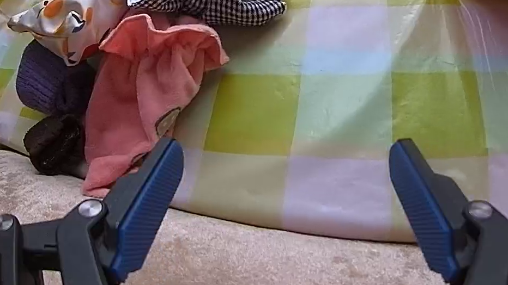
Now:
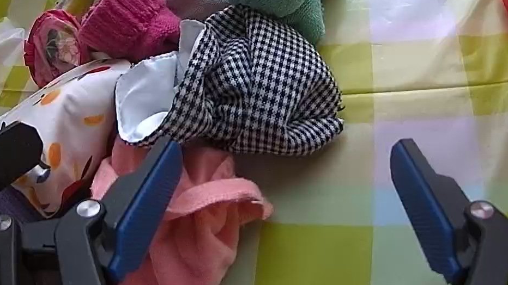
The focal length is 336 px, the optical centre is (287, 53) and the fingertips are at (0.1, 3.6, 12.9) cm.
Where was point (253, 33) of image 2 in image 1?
out of view
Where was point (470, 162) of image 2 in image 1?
[379, 35]
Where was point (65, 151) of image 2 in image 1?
[94, 17]
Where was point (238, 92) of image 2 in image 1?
out of view
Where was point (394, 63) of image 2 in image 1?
out of view
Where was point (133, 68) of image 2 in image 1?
out of view
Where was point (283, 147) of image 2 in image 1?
[238, 11]
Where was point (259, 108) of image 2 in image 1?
out of view
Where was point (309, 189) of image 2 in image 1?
[257, 50]
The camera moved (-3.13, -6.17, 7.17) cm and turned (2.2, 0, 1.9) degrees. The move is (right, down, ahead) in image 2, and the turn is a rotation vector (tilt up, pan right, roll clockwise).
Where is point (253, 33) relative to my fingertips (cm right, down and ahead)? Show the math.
Match in image 1: out of view, so can't triangulate
Estimated depth ≈ 17.3 cm
Right of the camera = (x - centre x) * depth / focal length = (253 - 287) * 17.3 / 336 = -1.8 cm
Down from the camera = (y - centre y) * depth / focal length = (33 - 53) * 17.3 / 336 = -1.0 cm
Offset = (right, down, depth) - fingertips = (-1.8, -1.0, 17.3) - (0.1, 3.6, 12.9) = (-1.9, -4.6, 4.4) cm
Would closing now pinch that exact spot? no
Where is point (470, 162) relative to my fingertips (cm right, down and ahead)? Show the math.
Match in image 1: (379, 35)
Lens distortion: too large to triangulate
Estimated depth ≈ 14.7 cm
Right of the camera ≈ 9.4 cm
Down from the camera ≈ 5.6 cm
Offset = (right, down, depth) - fingertips = (9.4, 5.6, 14.7) - (0.1, 3.6, 12.9) = (9.3, 2.0, 1.8) cm
Would closing now pinch that exact spot? no
